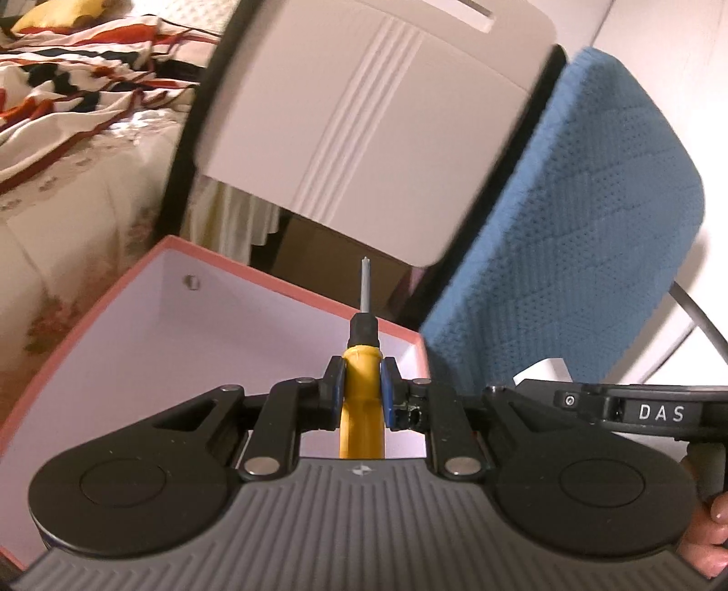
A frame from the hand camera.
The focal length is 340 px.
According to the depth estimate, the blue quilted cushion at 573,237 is 13.1 inches from the camera.
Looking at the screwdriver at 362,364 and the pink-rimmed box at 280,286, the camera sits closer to the screwdriver.
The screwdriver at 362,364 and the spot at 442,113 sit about 10.8 inches from each other.
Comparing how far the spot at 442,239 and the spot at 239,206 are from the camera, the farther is the spot at 239,206.
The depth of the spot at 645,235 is 13.4 inches.
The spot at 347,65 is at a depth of 11.3 inches.
